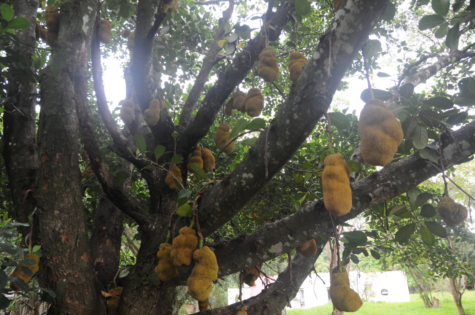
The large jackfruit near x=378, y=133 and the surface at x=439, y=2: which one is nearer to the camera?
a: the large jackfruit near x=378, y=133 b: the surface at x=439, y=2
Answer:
a
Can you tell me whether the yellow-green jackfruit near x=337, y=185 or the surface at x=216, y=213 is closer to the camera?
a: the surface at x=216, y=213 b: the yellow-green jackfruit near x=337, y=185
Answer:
b
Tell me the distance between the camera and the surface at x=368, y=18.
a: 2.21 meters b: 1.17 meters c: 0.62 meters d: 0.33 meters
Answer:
a
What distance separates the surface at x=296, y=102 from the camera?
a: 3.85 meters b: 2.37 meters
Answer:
b
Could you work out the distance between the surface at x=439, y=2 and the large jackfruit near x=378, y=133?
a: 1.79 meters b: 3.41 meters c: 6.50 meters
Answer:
a
